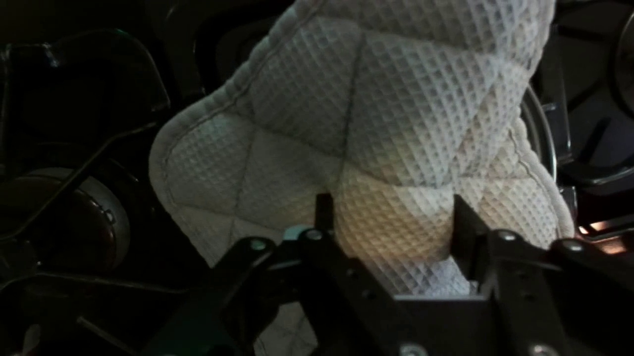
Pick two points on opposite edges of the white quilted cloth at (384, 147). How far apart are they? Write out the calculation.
Actual size: about 17.2 cm
Opposite edges: (152, 147), (529, 147)
Apparent size = 529 - 152 = 377 px
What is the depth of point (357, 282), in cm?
9.3
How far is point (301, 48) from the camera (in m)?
0.134
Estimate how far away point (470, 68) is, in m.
0.123
